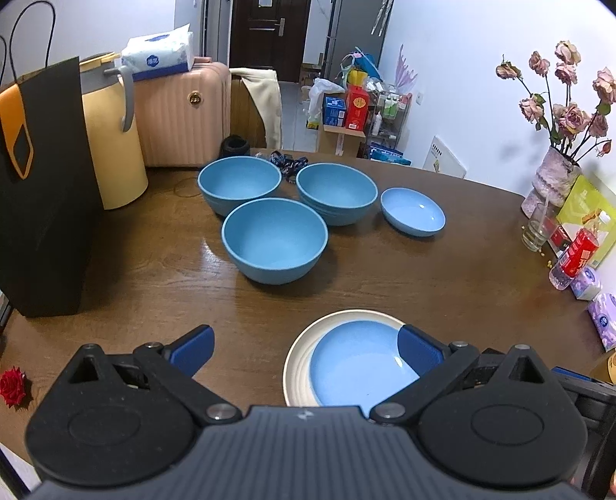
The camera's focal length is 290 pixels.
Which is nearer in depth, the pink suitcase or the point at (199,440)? point at (199,440)
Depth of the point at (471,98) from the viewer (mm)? 1161
